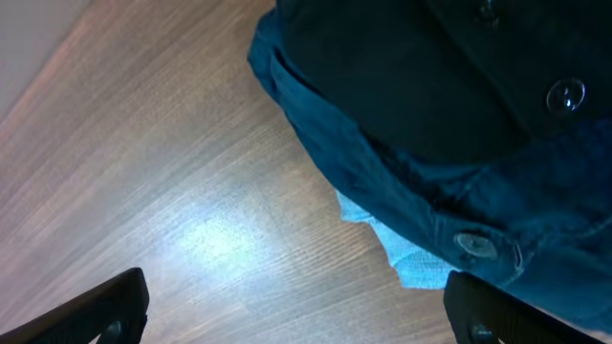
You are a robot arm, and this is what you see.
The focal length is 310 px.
gripper aim correction toward the navy fabric garment located at (509, 216) - right by 3 inches, up by 0 inches
